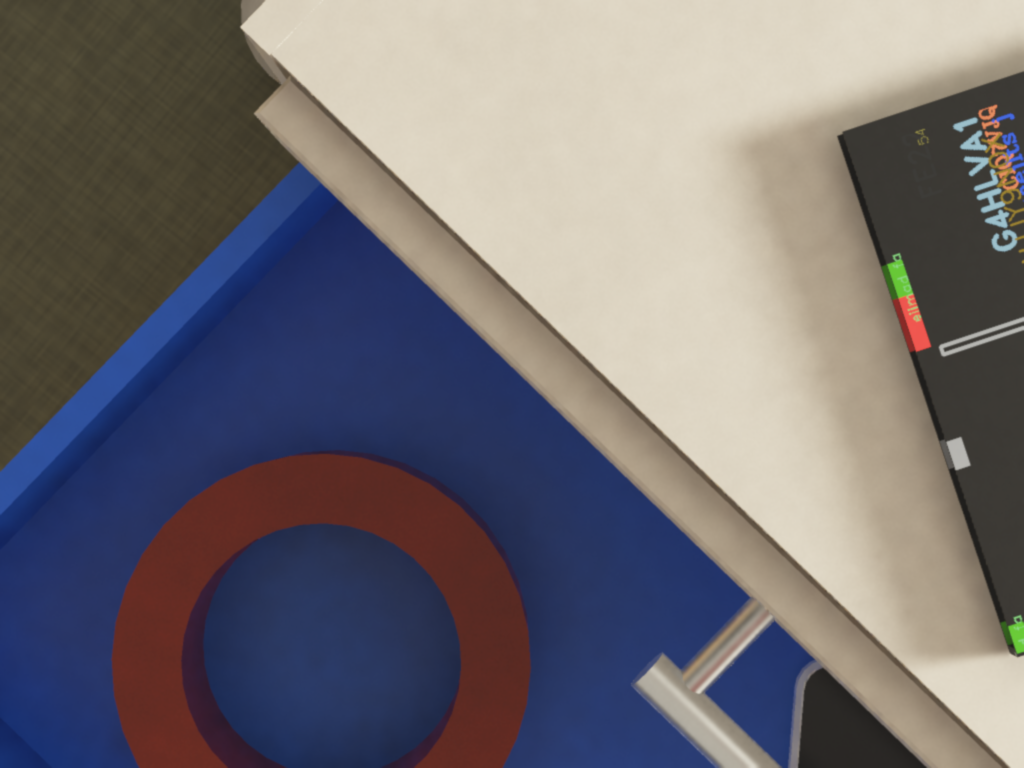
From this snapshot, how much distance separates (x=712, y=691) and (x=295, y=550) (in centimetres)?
12.8

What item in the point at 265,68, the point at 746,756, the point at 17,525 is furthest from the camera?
the point at 265,68

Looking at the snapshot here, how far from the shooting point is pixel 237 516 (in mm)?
669

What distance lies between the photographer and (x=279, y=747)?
0.717m

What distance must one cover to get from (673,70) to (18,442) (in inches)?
20.40

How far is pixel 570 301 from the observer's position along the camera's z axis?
543mm

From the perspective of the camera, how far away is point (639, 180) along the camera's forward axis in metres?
0.543

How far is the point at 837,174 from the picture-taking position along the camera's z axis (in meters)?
0.543

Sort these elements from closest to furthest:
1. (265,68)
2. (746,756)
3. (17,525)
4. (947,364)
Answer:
(947,364)
(746,756)
(17,525)
(265,68)

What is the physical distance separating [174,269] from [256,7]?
0.118m

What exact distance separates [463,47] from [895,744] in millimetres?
271

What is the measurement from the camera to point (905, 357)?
1.780 feet

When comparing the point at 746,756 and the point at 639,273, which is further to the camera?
the point at 746,756

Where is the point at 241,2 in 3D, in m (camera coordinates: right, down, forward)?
(-0.105, -0.148, 0.959)

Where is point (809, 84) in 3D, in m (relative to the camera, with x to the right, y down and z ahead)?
(0.066, -0.066, 0.543)

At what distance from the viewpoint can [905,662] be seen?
54.2 cm

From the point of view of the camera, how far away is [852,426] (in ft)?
1.780

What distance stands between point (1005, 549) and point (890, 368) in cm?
4.7

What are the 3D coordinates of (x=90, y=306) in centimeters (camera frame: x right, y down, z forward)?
(-17.0, -3.1, 99.6)

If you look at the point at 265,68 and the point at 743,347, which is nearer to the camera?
the point at 743,347

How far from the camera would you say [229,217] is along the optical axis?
0.996m

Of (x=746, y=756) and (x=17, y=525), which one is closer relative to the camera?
(x=746, y=756)

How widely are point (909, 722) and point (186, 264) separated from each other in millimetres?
510
